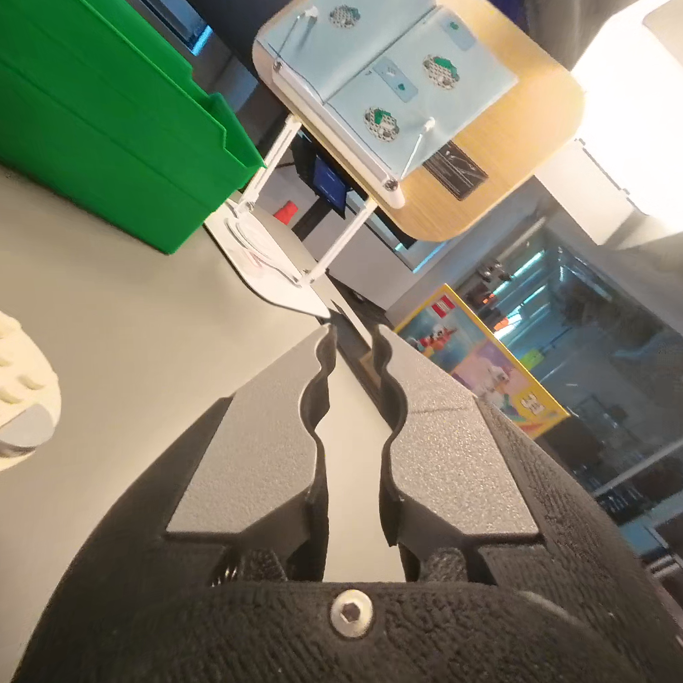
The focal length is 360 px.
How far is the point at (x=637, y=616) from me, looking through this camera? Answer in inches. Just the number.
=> 1.9
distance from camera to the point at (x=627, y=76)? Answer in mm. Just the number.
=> 355
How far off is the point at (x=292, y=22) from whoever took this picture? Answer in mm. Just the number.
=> 442
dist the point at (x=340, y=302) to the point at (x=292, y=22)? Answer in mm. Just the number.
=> 354
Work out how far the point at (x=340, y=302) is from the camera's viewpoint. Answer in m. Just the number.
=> 0.624
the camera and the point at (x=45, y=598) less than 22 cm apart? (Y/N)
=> Y
